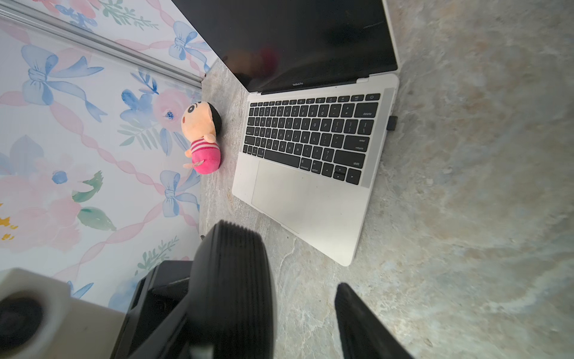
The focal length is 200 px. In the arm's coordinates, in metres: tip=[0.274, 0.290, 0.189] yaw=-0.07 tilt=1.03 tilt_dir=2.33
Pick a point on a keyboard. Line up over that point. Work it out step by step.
Keyboard: at (311, 135)
Spot straight below the gripper: (275, 294)
Gap right in the image ~ -0.111 m (as if seen from straight overhead; perspective puts the point's pixel right of the landing spot)
Gap up in the image ~ 0.145 m
Image right, in the arm's axes = (cos(yaw), sin(yaw)) = (cos(-0.07), sin(-0.07)) = (0.998, -0.070)
Image up, in the arm's axes = (-sin(yaw), cos(yaw)) = (0.070, 0.998)
Move = gap right * image right + gap up * image up = -0.111 * (0.998, -0.070) + 0.145 * (0.070, 0.998) = (-0.101, 0.152) m
Target = tip + move = (0.274, 0.290) + (-0.101, 0.152) = (0.173, 0.442) m
Length of the move = sqrt((-0.101)**2 + 0.152**2) = 0.182 m
Lined up already (within 0.02 m)? 0.182 >= 0.02, so no
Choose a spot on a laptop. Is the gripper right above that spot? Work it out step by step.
Laptop: at (309, 54)
Spot straight below the gripper: (275, 294)
Gap right in the image ~ -0.072 m (as if seen from straight overhead; perspective puts the point's pixel right of the landing spot)
Gap up in the image ~ 0.223 m
Image right, in the arm's axes = (cos(yaw), sin(yaw)) = (cos(-0.07), sin(-0.07)) = (0.998, -0.070)
Image up, in the arm's axes = (-sin(yaw), cos(yaw)) = (0.070, 0.998)
Move = gap right * image right + gap up * image up = -0.072 * (0.998, -0.070) + 0.223 * (0.070, 0.998) = (-0.056, 0.228) m
Target = tip + move = (0.274, 0.290) + (-0.056, 0.228) = (0.218, 0.518) m
Length of the move = sqrt((-0.056)**2 + 0.228**2) = 0.235 m
Lined up (within 0.02 m)? 0.235 >= 0.02, so no
